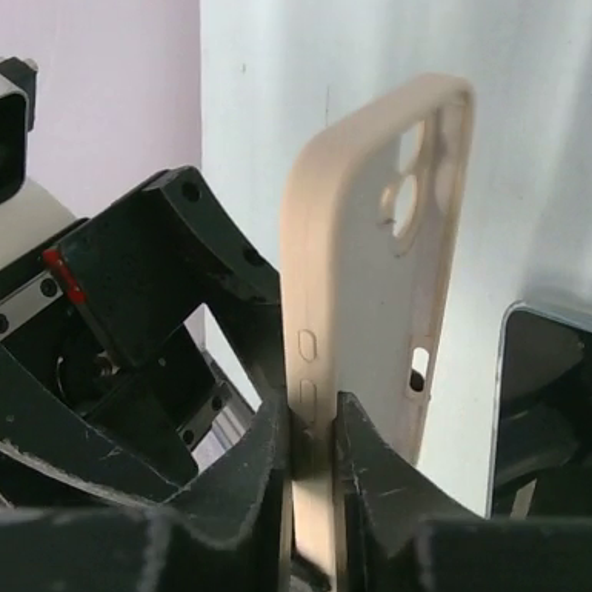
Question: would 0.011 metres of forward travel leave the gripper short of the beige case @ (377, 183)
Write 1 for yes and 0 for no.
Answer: 1

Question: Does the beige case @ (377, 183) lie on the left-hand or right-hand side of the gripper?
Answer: Right.

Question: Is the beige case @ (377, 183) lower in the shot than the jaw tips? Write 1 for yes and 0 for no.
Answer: 0.

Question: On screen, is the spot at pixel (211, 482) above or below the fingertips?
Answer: Below.

